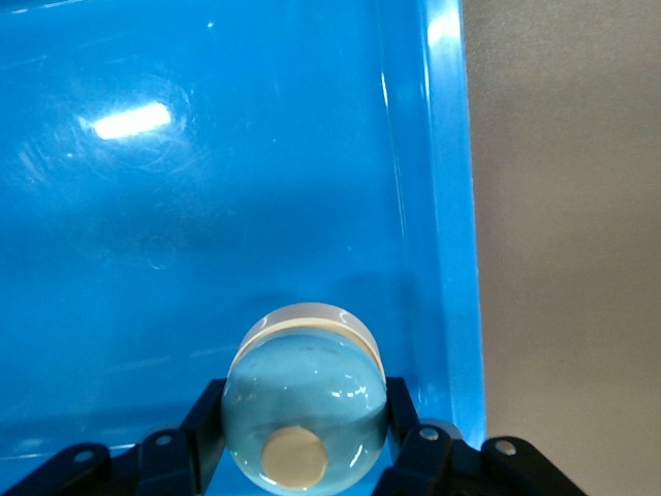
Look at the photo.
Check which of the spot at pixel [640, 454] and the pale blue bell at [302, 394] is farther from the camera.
the spot at pixel [640, 454]
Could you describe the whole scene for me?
The camera looks down on a glossy bright blue tray with a raised edge, sitting beside a plain brownish-grey surface. At the bottom, two black gripper fingers are on either side of a shiny, light blue rounded object with a pale rim and a beige round spot. The rest of the tray in view looks empty, apart from a bright light reflection and some scuff marks.
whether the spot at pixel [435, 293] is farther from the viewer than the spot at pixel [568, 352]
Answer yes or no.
no
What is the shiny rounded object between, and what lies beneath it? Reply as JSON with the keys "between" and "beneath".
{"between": "two black gripper fingers", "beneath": "blue tray"}
